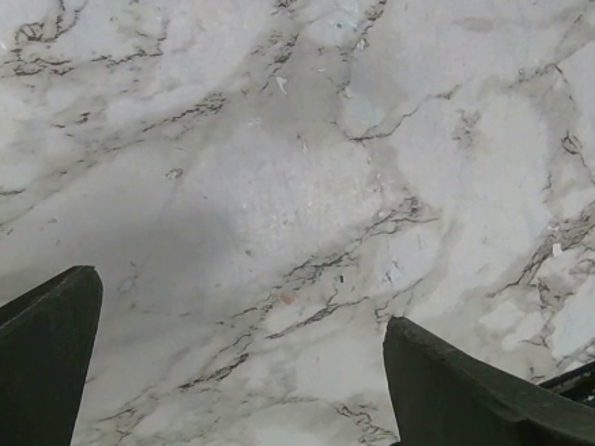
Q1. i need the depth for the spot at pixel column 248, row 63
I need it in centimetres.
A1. 19.5 centimetres

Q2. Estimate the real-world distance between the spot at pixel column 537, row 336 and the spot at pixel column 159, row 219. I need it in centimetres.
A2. 20.3 centimetres

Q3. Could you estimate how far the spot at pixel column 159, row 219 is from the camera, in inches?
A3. 7.5 inches

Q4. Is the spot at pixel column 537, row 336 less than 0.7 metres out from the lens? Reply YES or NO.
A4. YES

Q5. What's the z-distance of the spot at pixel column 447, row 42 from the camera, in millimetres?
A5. 226 millimetres

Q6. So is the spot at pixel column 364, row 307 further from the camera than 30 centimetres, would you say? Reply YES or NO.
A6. NO

